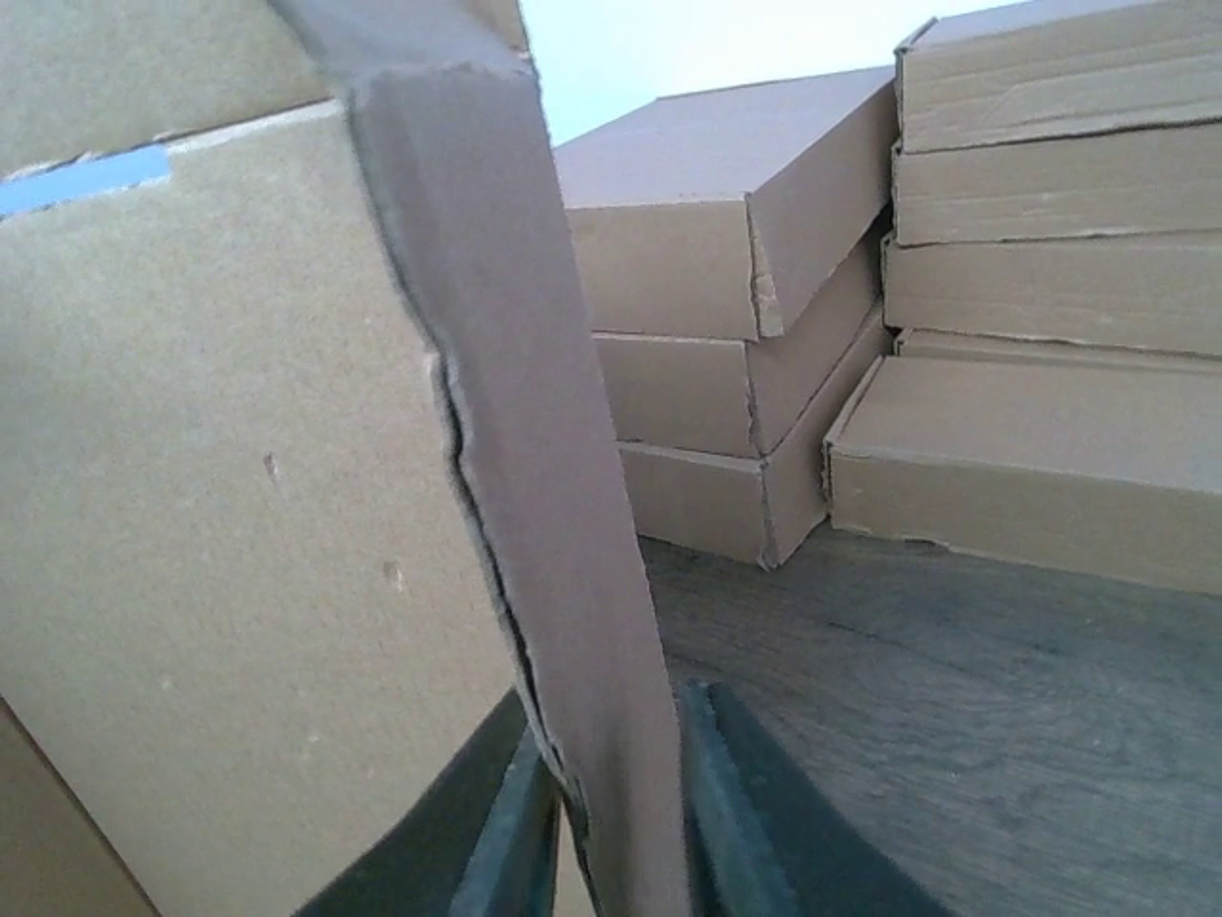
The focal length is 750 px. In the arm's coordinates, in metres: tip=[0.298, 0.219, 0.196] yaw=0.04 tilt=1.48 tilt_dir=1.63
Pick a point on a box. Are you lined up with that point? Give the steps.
Box: pixel (1135, 182)
Where the gripper would land if lowered vertically: (619, 727)
Gap right in the picture: about 0.244 m
Gap up in the picture: about 0.310 m
Picture right, in the arm's axes = (cos(yaw), sin(yaw)) = (cos(0.04), sin(0.04)) = (0.999, 0.040)
Picture up, in the arm's axes = (-sin(yaw), cos(yaw)) = (-0.040, 0.999)
Move = gap right * picture right + gap up * picture up = 0.244 * (0.999, 0.040) + 0.310 * (-0.040, 0.999) = (0.231, 0.319) m
New position = tip + move = (0.298, 0.219) + (0.231, 0.319) = (0.529, 0.538) m
Distance to move = sqrt(0.231^2 + 0.319^2) = 0.394 m
Lined up (within 0.02 m)? 0.394 >= 0.02, so no
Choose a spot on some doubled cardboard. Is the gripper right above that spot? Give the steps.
Doubled cardboard: pixel (1045, 67)
Where the gripper would land if lowered vertically: (619, 727)
Gap right in the picture: about 0.210 m
Gap up in the picture: about 0.333 m
Picture right, in the arm's axes = (cos(yaw), sin(yaw)) = (cos(0.04), sin(0.04)) = (0.999, 0.040)
Picture up, in the arm's axes = (-sin(yaw), cos(yaw)) = (-0.040, 0.999)
Move = gap right * picture right + gap up * picture up = 0.210 * (0.999, 0.040) + 0.333 * (-0.040, 0.999) = (0.196, 0.341) m
New position = tip + move = (0.298, 0.219) + (0.196, 0.341) = (0.494, 0.560) m
Distance to move = sqrt(0.196^2 + 0.341^2) = 0.393 m
Lined up (within 0.02 m)? 0.393 >= 0.02, so no
